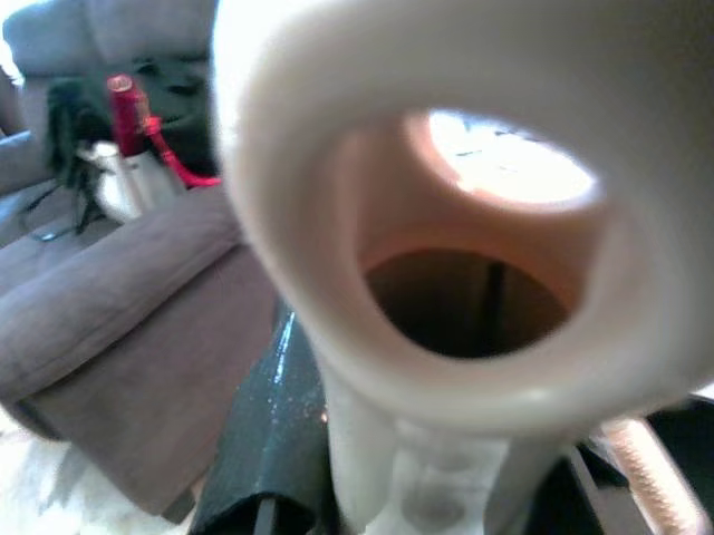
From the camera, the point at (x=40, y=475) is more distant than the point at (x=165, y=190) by 14.8 centimetres.
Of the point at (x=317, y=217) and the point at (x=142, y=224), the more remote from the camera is the point at (x=142, y=224).
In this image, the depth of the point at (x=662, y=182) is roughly 5.2 centimetres.
